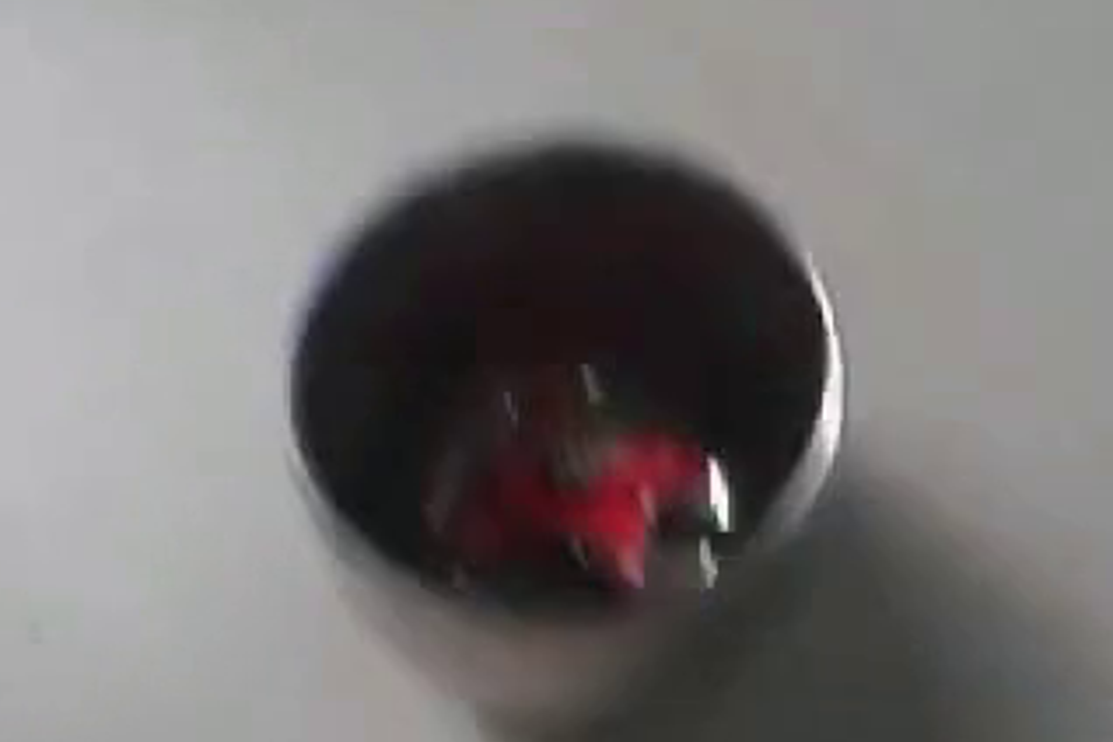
Q1. will need to grip the cup, how wide is it
A1. 6.6 cm.

